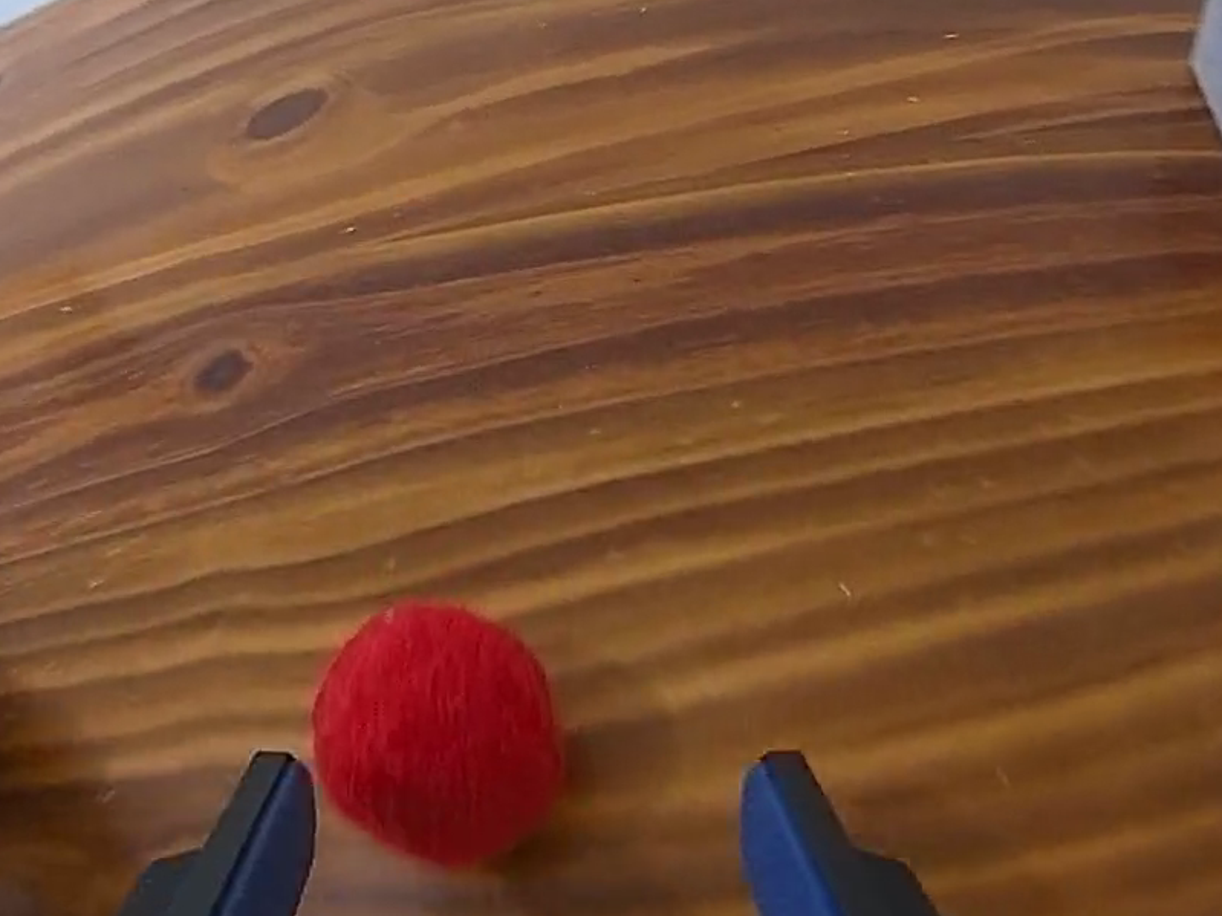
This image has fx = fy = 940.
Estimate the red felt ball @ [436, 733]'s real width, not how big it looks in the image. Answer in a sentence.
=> For the red felt ball @ [436, 733], the width is 1.6 in.
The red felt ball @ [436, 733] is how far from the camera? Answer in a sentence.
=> The depth of the red felt ball @ [436, 733] is 5.2 in.
